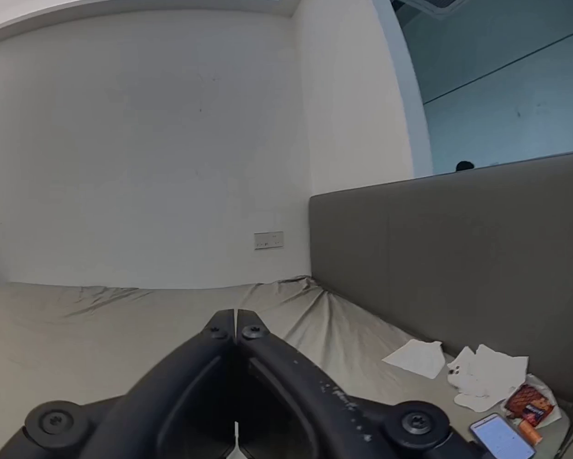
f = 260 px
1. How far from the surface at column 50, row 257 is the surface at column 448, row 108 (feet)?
22.5 ft
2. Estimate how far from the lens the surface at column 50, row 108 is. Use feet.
3.4 ft
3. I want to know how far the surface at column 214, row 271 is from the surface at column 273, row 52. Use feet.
4.9 ft
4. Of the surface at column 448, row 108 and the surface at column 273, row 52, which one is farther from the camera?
the surface at column 448, row 108
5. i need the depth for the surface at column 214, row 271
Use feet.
4.7 ft
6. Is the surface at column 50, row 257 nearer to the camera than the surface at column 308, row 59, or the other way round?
the surface at column 50, row 257
